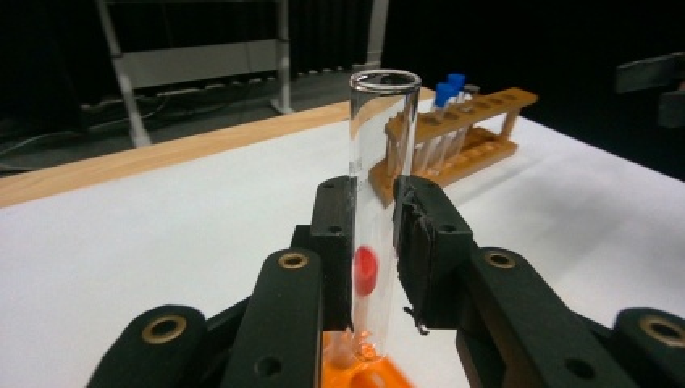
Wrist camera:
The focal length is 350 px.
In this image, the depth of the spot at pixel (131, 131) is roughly 160.1 cm.
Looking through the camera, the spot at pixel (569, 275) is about 31.7 cm away.
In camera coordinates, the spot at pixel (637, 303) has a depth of 29.8 cm.
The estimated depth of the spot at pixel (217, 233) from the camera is 32.5 cm.
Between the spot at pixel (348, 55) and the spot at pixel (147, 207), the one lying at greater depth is the spot at pixel (348, 55).
